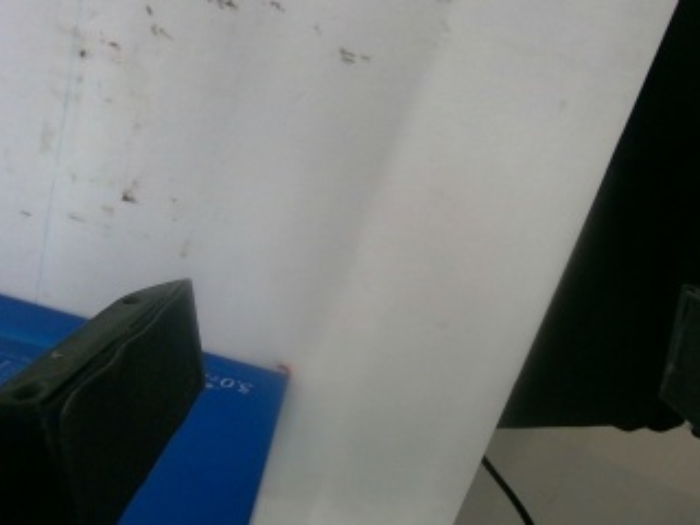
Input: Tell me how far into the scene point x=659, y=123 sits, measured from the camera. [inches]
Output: Looks like 14.9 in.
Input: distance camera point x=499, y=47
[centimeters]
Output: Looks like 25.2 cm.
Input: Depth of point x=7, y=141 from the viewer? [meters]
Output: About 0.268 m from the camera.
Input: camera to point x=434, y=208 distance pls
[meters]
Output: 0.274 m or so.
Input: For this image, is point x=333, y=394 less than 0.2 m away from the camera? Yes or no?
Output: no
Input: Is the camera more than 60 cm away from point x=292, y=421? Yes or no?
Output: no
